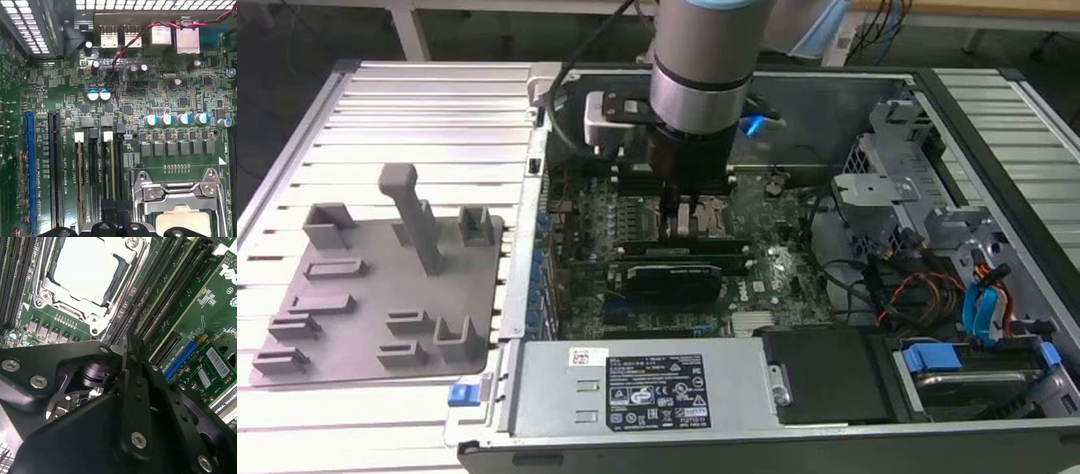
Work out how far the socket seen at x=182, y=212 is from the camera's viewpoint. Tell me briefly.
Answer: Close to 8 inches.
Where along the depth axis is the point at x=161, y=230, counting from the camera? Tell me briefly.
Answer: 7 inches.
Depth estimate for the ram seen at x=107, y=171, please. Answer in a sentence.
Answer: It's 7 inches away.
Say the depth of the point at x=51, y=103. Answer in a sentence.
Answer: That's 7 inches.
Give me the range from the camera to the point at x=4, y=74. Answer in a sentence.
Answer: The point at x=4, y=74 sits about 5 inches away.
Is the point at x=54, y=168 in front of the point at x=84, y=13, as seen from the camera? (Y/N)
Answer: N
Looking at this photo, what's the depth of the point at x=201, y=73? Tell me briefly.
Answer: Estimated at 8 inches.
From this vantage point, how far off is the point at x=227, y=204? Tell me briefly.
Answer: Depth: 8 inches.
